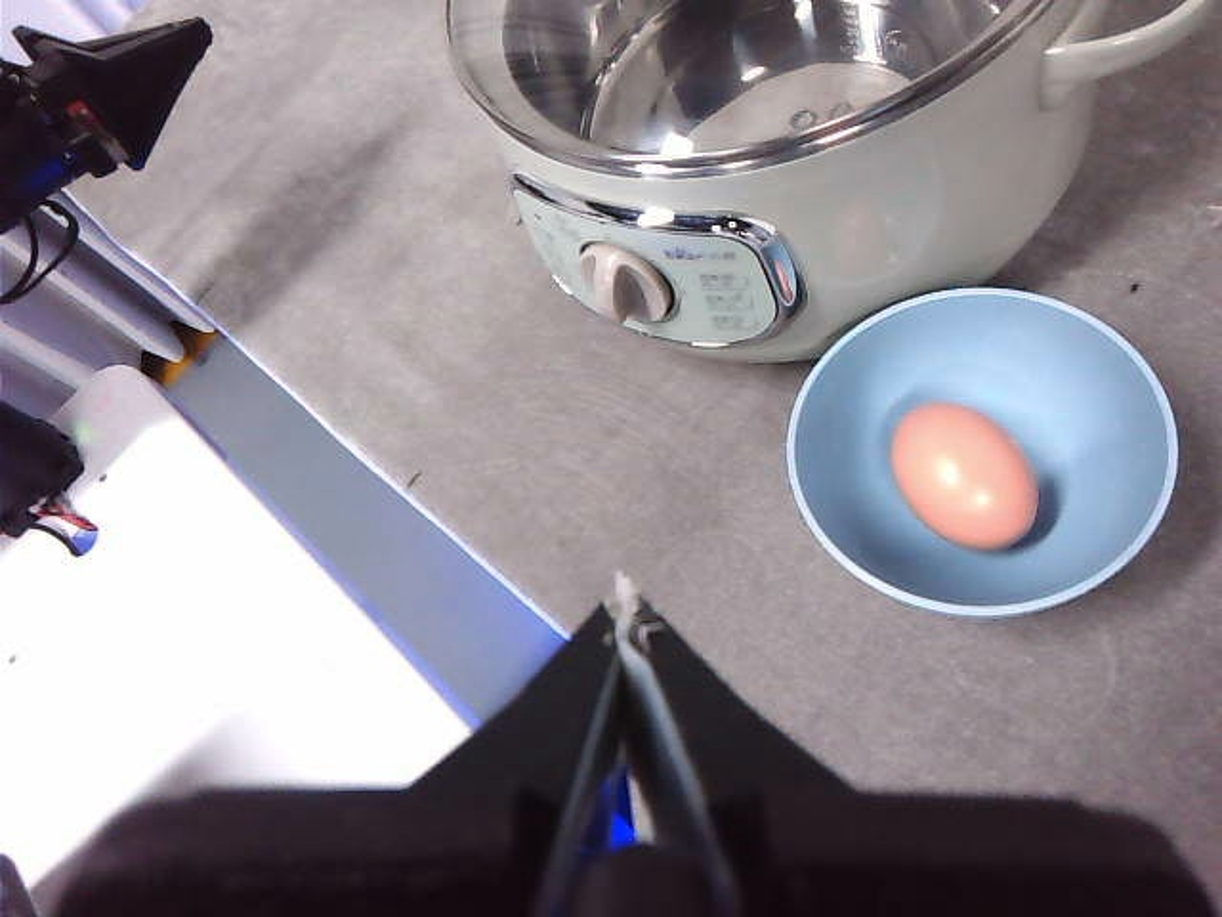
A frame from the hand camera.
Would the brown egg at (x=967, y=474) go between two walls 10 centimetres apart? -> Yes
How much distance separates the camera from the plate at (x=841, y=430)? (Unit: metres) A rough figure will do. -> 0.33 metres
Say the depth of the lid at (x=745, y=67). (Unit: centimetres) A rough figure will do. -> 44 centimetres
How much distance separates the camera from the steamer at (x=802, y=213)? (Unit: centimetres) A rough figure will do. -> 29 centimetres
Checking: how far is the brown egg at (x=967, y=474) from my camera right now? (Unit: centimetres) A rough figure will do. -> 30 centimetres
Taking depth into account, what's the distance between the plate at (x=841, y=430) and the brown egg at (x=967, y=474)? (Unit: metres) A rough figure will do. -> 0.05 metres
